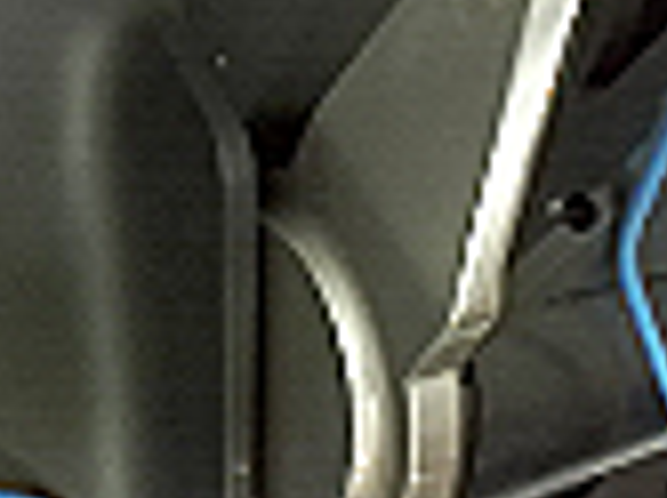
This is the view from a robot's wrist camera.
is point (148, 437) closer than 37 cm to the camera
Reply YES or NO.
YES.
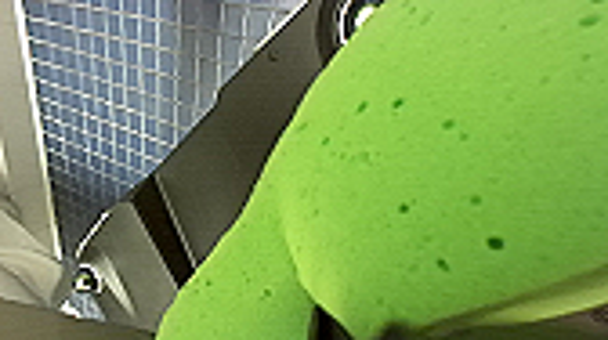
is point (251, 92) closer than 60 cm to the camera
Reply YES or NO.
YES.
